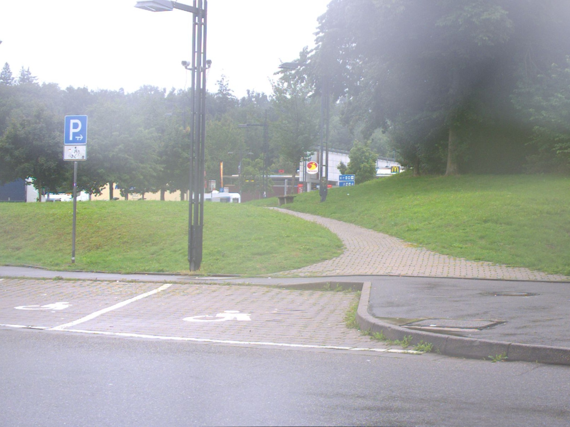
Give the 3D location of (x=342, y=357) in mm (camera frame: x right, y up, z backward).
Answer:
(566, -1401, -11971)

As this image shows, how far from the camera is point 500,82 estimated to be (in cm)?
4925

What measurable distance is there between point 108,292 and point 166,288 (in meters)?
0.97

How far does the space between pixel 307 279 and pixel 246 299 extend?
2739mm

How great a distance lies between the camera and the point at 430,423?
8.29m

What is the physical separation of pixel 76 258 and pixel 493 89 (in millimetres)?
22846

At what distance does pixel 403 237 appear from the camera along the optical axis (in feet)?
96.6

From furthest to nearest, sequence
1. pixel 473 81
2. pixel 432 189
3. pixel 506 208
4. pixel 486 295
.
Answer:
pixel 473 81
pixel 432 189
pixel 506 208
pixel 486 295

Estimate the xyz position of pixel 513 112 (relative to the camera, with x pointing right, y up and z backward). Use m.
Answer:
(9.20, 4.04, -49.12)

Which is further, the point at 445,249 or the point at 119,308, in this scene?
the point at 445,249

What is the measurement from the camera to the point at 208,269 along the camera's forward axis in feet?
76.4

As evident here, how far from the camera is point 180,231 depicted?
91.1ft

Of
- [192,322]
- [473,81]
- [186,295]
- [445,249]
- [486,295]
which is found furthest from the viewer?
[473,81]

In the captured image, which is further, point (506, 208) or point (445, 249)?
point (506, 208)

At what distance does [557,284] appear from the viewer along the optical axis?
1871cm

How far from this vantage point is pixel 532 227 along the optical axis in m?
28.3

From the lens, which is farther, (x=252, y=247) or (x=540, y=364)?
(x=252, y=247)

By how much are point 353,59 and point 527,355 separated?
36.0 m

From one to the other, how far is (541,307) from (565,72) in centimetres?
2840

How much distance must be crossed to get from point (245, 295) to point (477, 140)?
32.2m

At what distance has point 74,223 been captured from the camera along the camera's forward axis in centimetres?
3008

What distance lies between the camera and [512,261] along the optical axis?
22598 millimetres

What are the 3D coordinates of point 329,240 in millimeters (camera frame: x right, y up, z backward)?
(976, -576, -26614)
